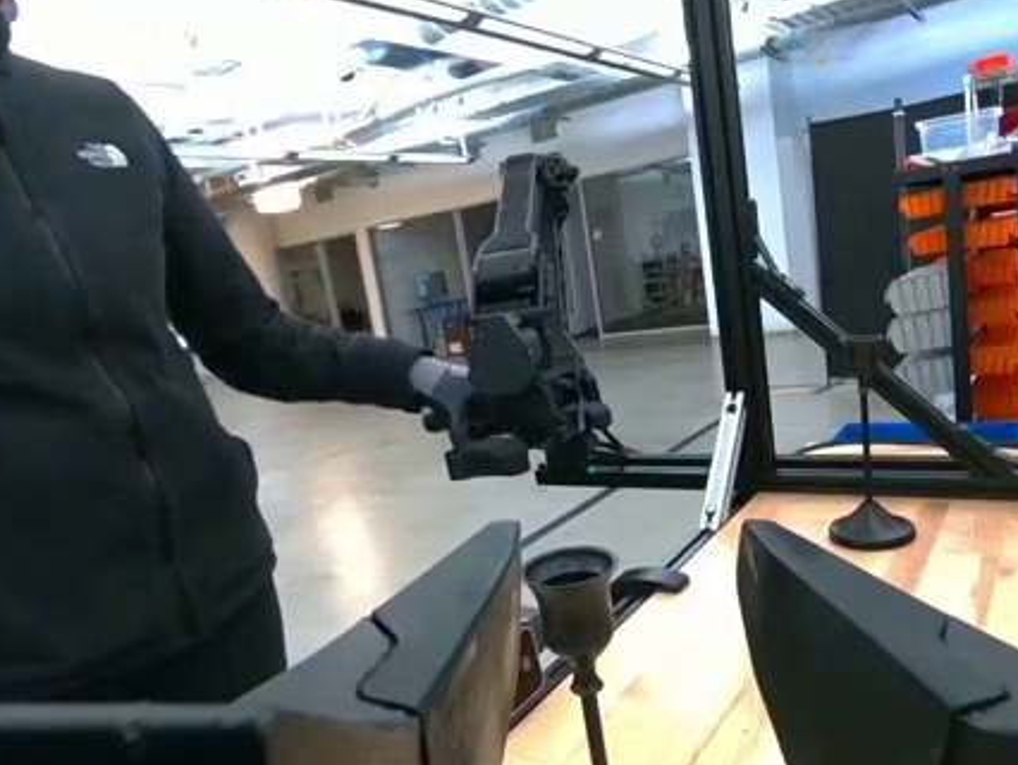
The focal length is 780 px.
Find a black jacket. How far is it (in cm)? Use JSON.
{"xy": [39, 543], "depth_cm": 46.6}
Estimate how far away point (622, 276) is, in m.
5.013
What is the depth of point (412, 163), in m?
4.925
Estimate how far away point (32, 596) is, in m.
0.463
